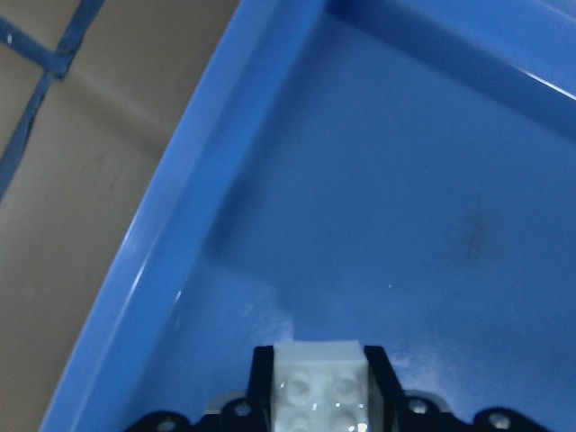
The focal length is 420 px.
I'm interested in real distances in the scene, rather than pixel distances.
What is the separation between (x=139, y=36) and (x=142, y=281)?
11.8 centimetres

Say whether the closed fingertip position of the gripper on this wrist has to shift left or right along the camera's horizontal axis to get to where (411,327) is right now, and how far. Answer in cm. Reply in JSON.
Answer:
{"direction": "right", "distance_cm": 4.4}

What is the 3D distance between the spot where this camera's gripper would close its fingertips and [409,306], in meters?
0.056

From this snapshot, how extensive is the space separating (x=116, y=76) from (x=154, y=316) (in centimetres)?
11.7

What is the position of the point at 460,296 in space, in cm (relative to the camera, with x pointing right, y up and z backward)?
(7.7, -3.7, -19.0)

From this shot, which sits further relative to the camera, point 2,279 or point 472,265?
point 2,279

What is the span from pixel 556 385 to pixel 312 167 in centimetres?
14.9

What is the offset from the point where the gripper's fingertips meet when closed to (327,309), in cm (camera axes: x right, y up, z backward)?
(0.5, 1.4, -3.7)

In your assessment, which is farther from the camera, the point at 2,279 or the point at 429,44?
the point at 2,279

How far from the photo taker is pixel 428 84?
187mm

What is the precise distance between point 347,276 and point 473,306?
58 millimetres

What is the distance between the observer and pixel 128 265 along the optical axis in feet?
0.580

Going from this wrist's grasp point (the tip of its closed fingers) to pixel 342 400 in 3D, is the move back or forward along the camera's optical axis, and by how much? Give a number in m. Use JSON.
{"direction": "back", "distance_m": 0.020}

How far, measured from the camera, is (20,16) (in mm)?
207

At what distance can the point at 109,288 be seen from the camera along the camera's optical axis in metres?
0.178

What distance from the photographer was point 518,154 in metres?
0.184

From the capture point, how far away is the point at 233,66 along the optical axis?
0.583 feet

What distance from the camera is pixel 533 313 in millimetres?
187

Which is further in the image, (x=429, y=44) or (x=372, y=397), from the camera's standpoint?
(x=429, y=44)

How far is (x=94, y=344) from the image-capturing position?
18.1cm

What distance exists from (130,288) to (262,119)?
96mm

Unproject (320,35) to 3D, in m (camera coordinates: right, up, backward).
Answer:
(0.013, 0.082, -0.191)

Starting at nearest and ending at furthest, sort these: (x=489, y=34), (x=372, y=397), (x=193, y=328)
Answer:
1. (x=372, y=397)
2. (x=489, y=34)
3. (x=193, y=328)

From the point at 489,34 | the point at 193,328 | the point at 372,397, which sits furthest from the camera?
the point at 193,328

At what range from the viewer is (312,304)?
0.199 metres

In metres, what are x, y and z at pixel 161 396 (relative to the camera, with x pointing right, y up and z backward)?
(-0.064, -0.090, -0.205)

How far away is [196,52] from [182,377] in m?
0.159
